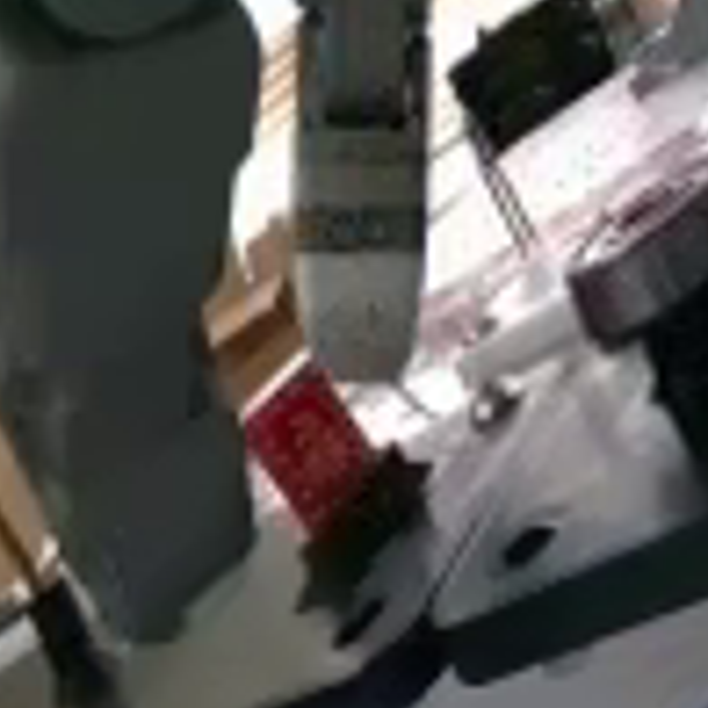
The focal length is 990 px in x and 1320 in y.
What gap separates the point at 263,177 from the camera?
3452 mm

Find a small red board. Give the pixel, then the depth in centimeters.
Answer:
(314, 444), 15.4 centimeters

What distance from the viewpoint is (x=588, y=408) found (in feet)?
0.45

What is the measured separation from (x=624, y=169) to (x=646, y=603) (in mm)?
265

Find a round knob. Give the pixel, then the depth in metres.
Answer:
[661, 249], 0.109 metres

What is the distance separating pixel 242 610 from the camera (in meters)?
0.16

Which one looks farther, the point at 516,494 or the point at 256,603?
the point at 256,603

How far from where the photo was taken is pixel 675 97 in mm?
422

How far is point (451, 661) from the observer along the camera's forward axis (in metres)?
0.12

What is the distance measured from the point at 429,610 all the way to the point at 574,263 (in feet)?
0.12

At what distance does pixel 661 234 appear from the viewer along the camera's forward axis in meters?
0.11

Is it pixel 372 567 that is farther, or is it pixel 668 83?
pixel 668 83

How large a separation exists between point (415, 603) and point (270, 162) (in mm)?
3362

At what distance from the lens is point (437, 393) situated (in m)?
0.24

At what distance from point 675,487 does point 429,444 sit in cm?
6.2

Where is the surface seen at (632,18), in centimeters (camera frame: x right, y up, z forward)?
(70.9, 64.8, 244.0)

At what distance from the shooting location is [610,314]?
0.375ft

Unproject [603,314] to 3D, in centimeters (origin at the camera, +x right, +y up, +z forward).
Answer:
(3.0, 0.4, 11.5)
